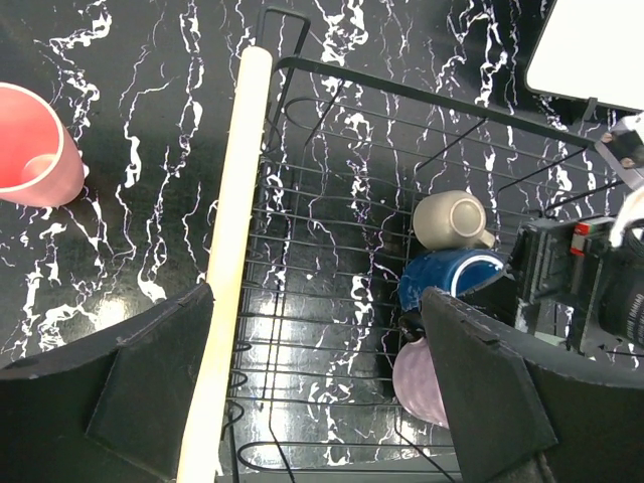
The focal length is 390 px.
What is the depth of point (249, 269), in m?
0.407
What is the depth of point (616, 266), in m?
0.234
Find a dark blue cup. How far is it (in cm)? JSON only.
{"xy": [453, 271], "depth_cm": 35.5}
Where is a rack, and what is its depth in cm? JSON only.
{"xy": [360, 145], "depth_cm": 46.3}
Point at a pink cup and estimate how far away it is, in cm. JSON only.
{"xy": [50, 171], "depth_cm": 27.6}
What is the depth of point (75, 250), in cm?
36.3
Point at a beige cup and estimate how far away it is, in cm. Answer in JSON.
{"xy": [448, 220], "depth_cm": 39.4}
